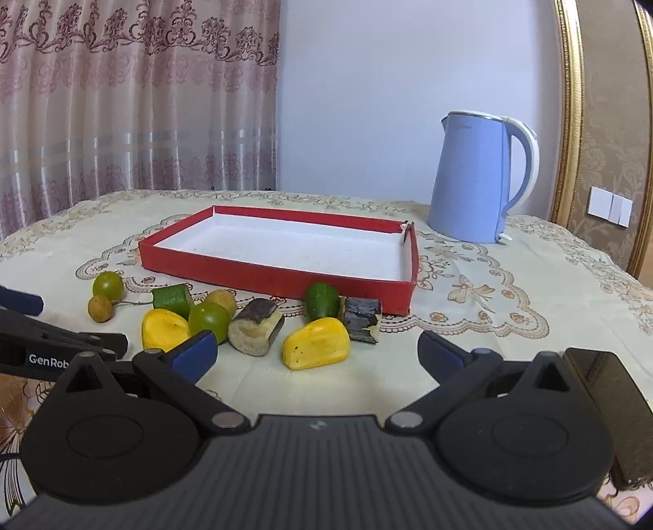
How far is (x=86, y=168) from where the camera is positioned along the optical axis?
79.3 centimetres

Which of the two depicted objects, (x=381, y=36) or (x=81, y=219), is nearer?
(x=81, y=219)

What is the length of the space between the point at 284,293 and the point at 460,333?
17.2 centimetres

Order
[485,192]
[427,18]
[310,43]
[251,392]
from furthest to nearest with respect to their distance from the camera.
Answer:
[310,43]
[427,18]
[485,192]
[251,392]

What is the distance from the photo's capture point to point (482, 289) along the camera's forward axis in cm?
32.8

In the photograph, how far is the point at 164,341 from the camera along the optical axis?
199 millimetres

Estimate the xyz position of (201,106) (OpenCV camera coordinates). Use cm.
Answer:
(-46.5, -61.0, 105.2)

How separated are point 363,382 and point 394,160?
3.732 ft

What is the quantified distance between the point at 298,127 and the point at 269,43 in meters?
0.483

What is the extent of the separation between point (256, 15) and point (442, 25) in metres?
0.841

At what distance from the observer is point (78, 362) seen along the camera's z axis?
0.062 m

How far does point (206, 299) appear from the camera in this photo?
252mm

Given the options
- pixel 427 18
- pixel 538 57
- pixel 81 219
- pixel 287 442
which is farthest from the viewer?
pixel 427 18

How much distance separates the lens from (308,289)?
0.880 feet

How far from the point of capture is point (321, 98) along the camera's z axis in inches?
48.82

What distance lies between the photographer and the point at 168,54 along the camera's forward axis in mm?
853

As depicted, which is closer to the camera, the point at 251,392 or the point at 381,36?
the point at 251,392

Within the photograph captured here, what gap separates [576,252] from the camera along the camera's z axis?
472 mm

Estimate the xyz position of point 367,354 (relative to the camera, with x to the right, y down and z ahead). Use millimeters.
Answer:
(39, 75, 228)

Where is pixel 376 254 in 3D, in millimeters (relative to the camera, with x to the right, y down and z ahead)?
(79, -5, 402)

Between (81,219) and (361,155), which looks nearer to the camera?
(81,219)

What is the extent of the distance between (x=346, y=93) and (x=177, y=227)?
1.078 metres

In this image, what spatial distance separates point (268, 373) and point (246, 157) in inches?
52.22
